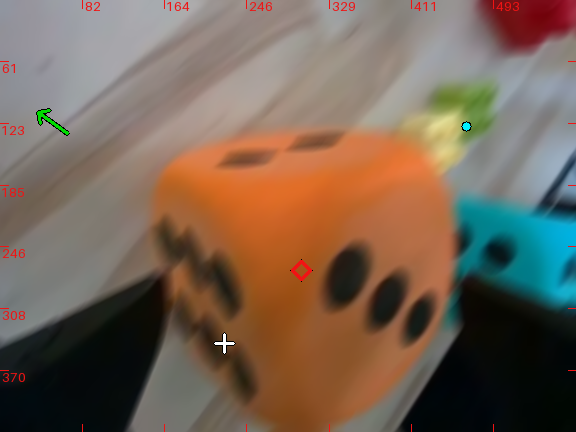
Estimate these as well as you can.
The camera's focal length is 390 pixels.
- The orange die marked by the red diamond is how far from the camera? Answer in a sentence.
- The orange die marked by the red diamond has a depth from the camera of 0.089 m.
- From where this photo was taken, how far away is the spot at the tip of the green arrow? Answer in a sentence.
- The spot at the tip of the green arrow lies at roughly 0.115 m from the camera.
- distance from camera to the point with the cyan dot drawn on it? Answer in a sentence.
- The point with the cyan dot drawn on it is at a depth of 0.230 m.
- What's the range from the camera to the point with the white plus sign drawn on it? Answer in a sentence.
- The picture puts the point with the white plus sign drawn on it at a depth of 0.109 m.
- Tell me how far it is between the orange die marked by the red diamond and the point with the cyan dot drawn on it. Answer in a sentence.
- From the orange die marked by the red diamond to the point with the cyan dot drawn on it it is 0.185 m.
